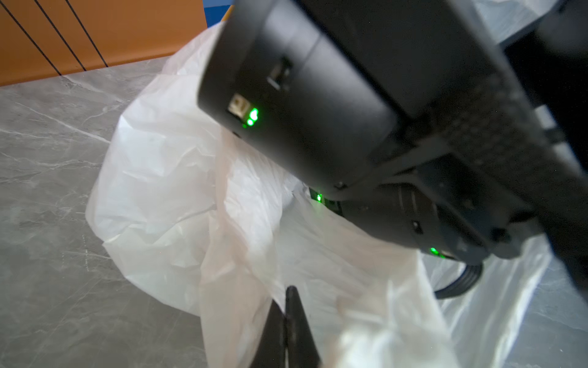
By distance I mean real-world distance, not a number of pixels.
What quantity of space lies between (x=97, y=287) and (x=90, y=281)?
0.034 feet

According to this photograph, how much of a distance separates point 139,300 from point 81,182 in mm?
166

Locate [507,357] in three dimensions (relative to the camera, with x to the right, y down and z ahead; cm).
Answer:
(23.3, 17.5, 21.8)

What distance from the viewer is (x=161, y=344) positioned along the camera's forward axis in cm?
19.0

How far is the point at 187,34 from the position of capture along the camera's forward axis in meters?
0.424

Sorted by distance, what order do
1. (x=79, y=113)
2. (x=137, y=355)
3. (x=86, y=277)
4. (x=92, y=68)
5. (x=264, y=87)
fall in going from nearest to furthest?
(x=264, y=87), (x=137, y=355), (x=86, y=277), (x=79, y=113), (x=92, y=68)

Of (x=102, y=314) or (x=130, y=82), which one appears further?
(x=130, y=82)

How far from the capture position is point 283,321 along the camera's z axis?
0.078m

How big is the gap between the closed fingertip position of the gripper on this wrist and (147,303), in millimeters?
188

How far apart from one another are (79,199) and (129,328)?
0.526 feet

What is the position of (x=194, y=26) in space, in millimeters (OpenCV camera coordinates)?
(-189, -293, 419)

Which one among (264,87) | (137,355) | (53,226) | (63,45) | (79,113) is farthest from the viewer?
(63,45)

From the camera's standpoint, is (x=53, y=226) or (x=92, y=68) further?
(x=92, y=68)

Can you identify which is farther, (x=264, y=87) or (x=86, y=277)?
(x=86, y=277)

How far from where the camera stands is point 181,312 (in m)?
0.204

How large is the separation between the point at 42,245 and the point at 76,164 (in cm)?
10.1

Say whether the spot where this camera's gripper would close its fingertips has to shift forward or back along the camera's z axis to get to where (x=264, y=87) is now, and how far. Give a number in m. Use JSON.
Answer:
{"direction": "back", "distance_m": 0.040}

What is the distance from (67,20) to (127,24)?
80mm

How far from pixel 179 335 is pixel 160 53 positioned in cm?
47.2

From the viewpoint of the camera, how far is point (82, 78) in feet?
1.142

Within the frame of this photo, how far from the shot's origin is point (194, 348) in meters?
0.191

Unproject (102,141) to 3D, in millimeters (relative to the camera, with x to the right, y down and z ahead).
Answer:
(-264, -52, 293)

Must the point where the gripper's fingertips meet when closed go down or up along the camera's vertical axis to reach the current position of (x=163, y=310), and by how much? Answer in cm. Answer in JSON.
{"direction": "down", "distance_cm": 7.0}

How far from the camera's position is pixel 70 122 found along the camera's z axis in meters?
0.304

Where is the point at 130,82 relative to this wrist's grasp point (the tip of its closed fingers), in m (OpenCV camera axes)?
(-0.271, -0.209, 0.261)

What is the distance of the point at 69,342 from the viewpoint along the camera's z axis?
18.5 cm

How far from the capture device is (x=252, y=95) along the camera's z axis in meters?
0.057
